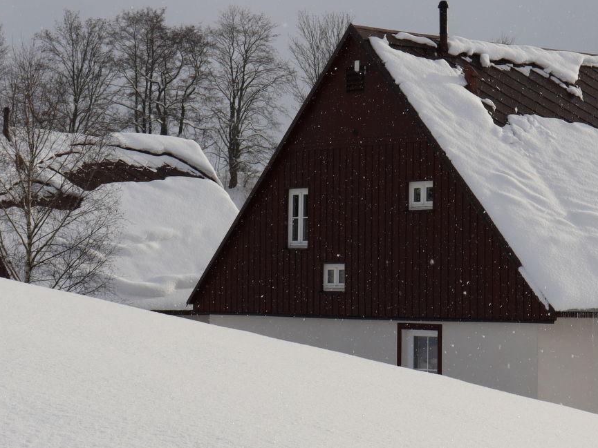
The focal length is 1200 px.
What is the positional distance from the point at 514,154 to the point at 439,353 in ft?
11.6

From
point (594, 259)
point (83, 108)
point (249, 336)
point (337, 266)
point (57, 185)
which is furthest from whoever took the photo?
point (83, 108)

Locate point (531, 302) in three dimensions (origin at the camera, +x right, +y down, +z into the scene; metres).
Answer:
(3.32, 1.12, 16.85)

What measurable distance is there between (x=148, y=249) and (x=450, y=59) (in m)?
13.3

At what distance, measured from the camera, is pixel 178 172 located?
1424 inches

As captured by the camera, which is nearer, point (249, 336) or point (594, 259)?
point (249, 336)

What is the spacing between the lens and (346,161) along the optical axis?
827 inches

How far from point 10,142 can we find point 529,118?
1397 cm

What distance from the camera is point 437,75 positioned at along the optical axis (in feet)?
68.1

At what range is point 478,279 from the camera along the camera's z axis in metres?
18.0

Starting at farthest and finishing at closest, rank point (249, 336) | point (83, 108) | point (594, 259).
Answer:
point (83, 108) → point (594, 259) → point (249, 336)

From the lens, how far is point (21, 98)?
3166 centimetres

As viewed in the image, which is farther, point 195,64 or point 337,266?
point 195,64

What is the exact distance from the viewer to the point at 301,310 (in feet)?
70.3

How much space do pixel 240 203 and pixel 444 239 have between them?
132 feet

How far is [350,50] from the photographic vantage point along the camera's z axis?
21.2m

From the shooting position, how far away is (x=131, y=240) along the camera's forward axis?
32.5 metres

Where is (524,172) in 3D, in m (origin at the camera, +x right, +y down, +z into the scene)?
(3.63, -0.82, 19.05)

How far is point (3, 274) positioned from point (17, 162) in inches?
164

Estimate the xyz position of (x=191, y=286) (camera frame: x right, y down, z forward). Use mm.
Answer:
(-2767, 1632, 31396)

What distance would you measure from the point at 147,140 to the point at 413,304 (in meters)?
19.1

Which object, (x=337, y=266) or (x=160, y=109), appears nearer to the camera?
(x=337, y=266)

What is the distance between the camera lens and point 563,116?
69.2 ft
